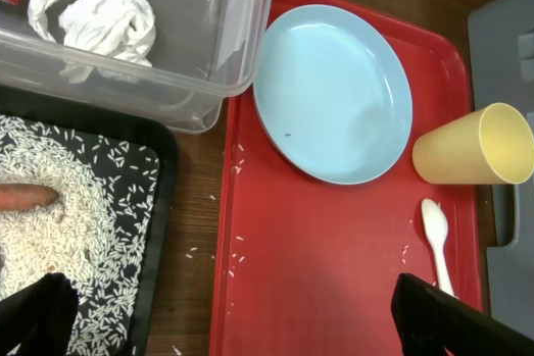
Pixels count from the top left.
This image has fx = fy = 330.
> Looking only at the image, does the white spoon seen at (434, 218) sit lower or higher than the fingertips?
In the image, the white spoon seen at (434, 218) appears higher than the fingertips.
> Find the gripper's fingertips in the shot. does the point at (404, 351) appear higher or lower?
The point at (404, 351) is lower in the shot.
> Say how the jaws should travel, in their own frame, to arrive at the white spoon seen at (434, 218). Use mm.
Measured from the fingertips in the tool frame, the white spoon seen at (434, 218) lies 218 millimeters to the right, 129 millimeters down and 228 millimeters forward.
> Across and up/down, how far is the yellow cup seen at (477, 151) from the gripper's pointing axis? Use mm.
The sideways and vertical offset from the gripper's axis to the yellow cup seen at (477, 151) is 212 millimeters to the right and 36 millimeters down.
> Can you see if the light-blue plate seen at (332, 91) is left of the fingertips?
nope
